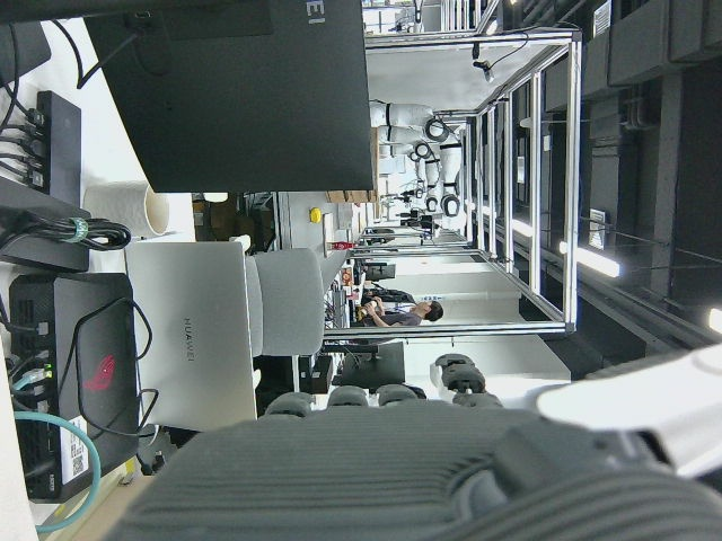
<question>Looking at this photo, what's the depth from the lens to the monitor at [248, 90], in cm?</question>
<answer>about 64.3 centimeters</answer>
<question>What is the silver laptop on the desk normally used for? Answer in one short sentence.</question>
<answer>It is used for computing tasks such as writing, browsing and running programs.</answer>
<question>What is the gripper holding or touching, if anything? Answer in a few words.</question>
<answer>Nothing that can be seen.</answer>
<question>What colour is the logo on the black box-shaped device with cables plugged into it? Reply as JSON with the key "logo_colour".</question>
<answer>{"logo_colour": "red"}</answer>
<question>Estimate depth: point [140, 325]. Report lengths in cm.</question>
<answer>about 81.3 centimeters</answer>
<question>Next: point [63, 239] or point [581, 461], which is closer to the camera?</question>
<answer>point [581, 461]</answer>
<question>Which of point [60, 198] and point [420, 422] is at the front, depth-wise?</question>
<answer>point [420, 422]</answer>
